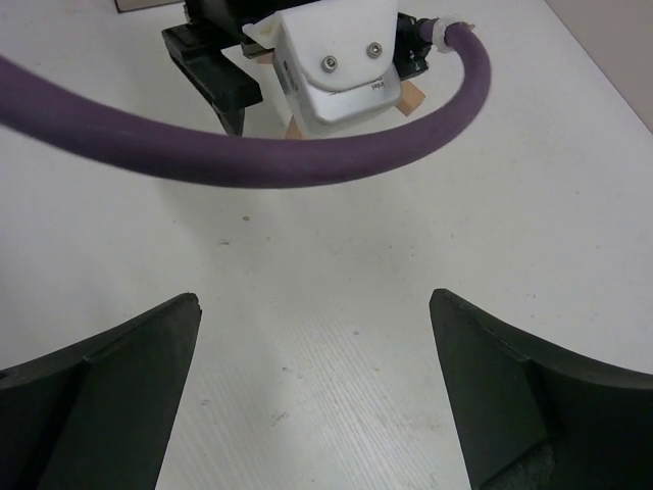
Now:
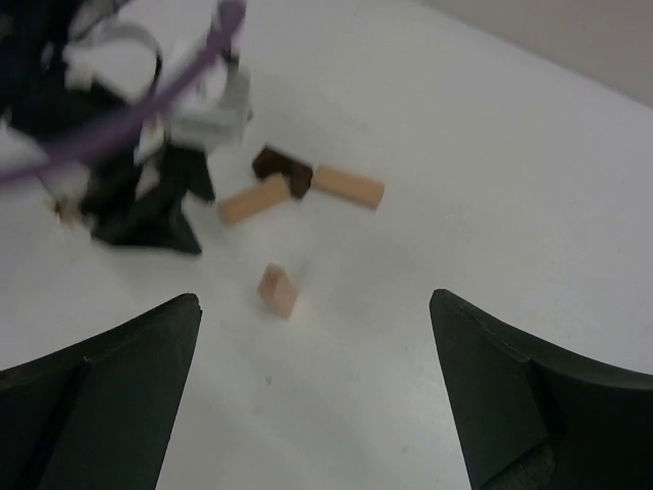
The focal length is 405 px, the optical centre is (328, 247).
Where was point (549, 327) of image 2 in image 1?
[520, 280]
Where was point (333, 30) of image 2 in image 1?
out of view
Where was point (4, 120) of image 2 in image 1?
moved
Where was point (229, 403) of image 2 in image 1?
[196, 224]
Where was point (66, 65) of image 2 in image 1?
moved
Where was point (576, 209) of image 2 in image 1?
[576, 196]
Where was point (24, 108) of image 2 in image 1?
moved
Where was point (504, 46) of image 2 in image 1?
[567, 36]
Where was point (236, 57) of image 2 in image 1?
moved
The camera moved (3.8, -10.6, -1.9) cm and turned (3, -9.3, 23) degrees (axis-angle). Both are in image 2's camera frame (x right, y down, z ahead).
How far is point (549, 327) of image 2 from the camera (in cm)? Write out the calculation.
In image 1: (520, 280)
Lens distortion: small
With the camera's turn undone = (520, 280) rotated by (-3, 9.3, -23) degrees = (608, 206)
Parallax in y = 206 - 327 = -121 px
Pixels from centre = 206 - 247 = -41 px
Depth = (focal length × move down - pixels from centre × move ahead) / parallax = (405 × (-10.6) - (-41) × (-1.9)) / (-121) = (-4293 - 77.9) / (-121) = -4370.9 / (-121) = 36.1 cm
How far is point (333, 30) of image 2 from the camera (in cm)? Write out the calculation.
In image 1: out of view, so can't triangulate
Depth ≈ 53.1 cm
